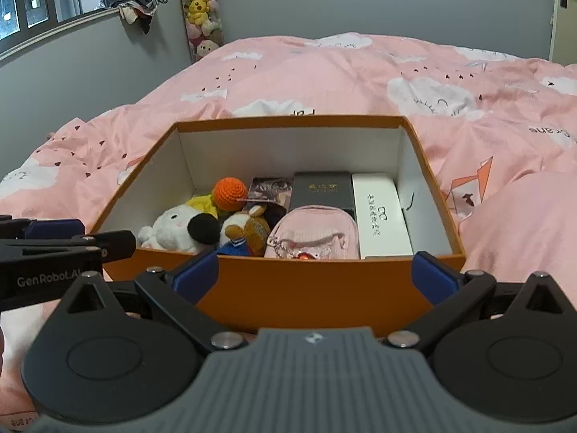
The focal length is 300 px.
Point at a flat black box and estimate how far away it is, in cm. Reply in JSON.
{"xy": [321, 192], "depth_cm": 36.0}
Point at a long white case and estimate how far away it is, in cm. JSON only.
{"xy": [382, 216], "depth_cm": 32.9}
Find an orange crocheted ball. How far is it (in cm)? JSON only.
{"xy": [230, 194], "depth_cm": 34.1}
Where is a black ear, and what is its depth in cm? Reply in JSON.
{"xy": [204, 229], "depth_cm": 26.3}
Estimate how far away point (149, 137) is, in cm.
53.6
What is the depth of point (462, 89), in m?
0.580
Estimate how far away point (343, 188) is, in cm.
36.6
